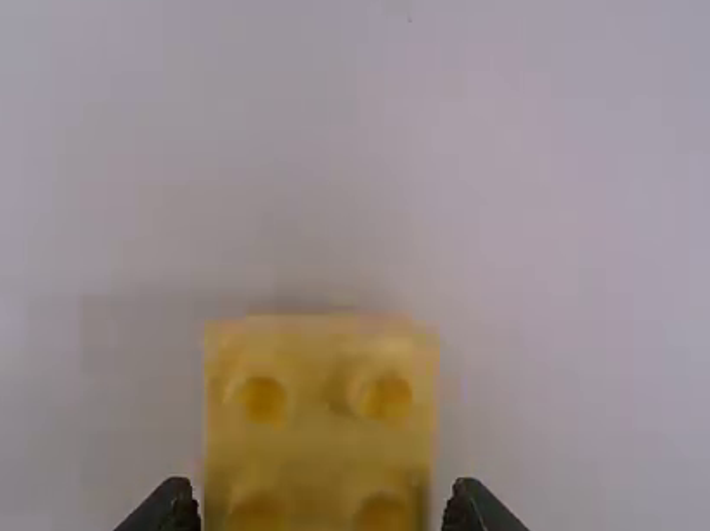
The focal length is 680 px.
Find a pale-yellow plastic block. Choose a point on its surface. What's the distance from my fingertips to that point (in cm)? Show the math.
Where the fingertips would meet: at (319, 516), depth ≈ 9.5 cm
Pale-yellow plastic block: at (319, 402), depth ≈ 9.3 cm
Forward = object depth - fingertip depth = 9.3 - 9.5 = -0.2 cm
Right of the fingertips ≈ 0.0 cm
Down from the fingertips ≈ -1.6 cm
Total distance = sqrt(forward^2 + right^2 + down^2) = sqrt((-0.2)^2 + 0.0^2 + (-1.6)^2) = 1.6 cm
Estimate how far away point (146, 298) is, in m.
0.126
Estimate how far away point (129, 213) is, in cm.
12.5
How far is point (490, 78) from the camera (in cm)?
12.5
